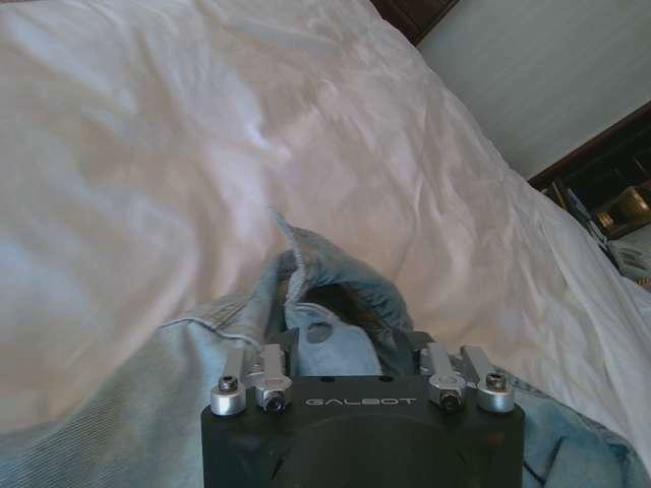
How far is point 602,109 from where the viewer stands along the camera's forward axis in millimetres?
3105

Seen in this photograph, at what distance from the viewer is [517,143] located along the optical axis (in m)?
3.401

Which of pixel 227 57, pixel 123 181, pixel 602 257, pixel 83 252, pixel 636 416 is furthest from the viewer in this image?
pixel 602 257

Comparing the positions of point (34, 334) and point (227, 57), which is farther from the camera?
point (227, 57)

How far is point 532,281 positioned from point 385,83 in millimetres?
535

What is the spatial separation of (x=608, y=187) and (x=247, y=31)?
3674 millimetres

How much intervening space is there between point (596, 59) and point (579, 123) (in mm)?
480

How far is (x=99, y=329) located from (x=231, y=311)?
7.8 cm

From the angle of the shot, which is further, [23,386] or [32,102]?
[32,102]

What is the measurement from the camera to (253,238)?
1.207 ft

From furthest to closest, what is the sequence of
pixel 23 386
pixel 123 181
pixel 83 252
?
1. pixel 123 181
2. pixel 83 252
3. pixel 23 386

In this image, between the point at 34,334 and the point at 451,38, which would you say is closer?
the point at 34,334

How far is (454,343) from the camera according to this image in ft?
1.707

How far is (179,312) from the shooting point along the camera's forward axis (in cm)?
28.0

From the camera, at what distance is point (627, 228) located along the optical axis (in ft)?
7.268

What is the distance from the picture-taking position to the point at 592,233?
2.060m

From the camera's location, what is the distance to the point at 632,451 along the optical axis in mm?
361

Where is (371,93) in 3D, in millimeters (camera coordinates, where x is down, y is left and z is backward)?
(-307, -88, -786)

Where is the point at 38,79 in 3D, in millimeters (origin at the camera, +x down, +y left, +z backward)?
(-121, 206, -284)

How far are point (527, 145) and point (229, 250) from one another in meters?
3.648

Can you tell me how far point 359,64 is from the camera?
2.783ft

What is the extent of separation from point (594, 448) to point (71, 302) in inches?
18.41

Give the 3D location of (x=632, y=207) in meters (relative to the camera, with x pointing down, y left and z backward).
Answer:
(-0.225, -1.655, -2.154)
